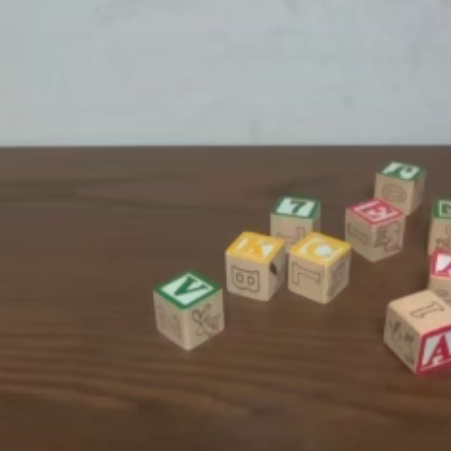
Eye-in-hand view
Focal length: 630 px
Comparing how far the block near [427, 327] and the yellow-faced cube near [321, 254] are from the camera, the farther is the yellow-faced cube.
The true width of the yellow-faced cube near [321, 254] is 4.0 cm.
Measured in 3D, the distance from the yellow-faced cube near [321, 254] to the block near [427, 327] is 8.5 cm.
